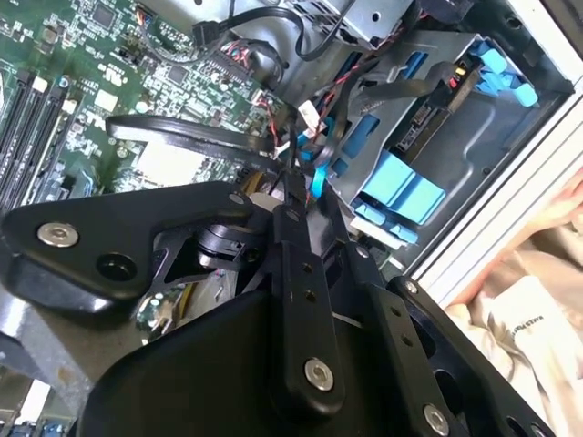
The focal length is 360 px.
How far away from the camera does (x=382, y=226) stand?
227mm

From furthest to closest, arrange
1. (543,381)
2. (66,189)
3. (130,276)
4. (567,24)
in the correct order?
(543,381)
(66,189)
(567,24)
(130,276)

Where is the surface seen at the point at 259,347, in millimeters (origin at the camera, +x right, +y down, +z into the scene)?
(-6, 26, 73)

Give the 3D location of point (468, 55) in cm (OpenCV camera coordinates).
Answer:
(9.5, -8.6, 18.9)

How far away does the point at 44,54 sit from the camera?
0.248 metres

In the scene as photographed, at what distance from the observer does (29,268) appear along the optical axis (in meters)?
0.061

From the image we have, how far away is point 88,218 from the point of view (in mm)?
74

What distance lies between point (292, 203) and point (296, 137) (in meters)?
0.141

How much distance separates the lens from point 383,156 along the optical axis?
207mm

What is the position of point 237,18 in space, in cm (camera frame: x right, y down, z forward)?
(-3.7, -14.1, 25.3)

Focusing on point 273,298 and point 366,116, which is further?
point 366,116

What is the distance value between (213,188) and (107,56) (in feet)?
0.707

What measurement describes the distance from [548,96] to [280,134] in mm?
181

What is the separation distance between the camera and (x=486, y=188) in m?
0.218

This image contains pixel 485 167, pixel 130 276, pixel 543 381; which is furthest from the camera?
pixel 543 381

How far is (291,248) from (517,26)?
181 millimetres

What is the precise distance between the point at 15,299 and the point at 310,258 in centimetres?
6.4

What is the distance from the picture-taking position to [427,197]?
222mm

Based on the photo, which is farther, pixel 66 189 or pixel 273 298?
pixel 66 189

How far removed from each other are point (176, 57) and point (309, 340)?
26.3cm

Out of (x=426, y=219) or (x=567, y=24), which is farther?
(x=426, y=219)

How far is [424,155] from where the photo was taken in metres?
0.274

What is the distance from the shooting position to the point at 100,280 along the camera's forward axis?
64mm
